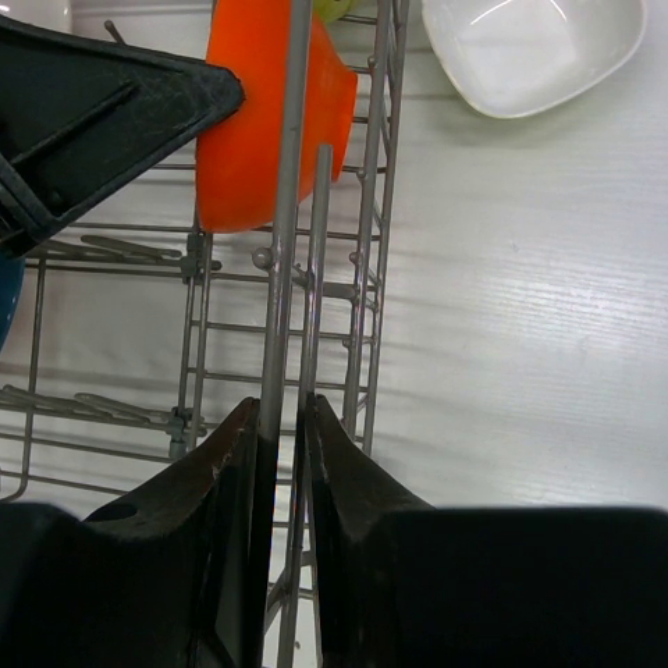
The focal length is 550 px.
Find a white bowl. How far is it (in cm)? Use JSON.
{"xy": [530, 49], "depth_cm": 32.2}
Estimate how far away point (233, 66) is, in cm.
19.7
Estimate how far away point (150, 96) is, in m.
0.18
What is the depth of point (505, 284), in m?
0.34
